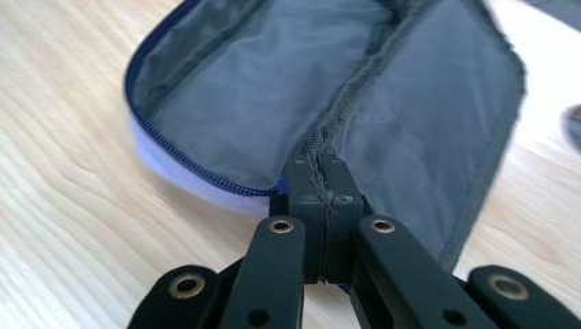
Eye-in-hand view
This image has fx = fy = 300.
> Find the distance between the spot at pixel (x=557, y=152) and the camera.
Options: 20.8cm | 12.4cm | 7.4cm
20.8cm
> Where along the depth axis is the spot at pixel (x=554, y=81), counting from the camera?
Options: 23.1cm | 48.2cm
23.1cm
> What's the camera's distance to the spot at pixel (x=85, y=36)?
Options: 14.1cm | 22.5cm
22.5cm
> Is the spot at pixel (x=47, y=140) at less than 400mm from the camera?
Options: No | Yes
Yes
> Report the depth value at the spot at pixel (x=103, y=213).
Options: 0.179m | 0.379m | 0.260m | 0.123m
0.179m
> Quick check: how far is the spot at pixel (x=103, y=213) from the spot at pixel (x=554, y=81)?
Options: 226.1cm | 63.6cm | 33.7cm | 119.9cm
33.7cm
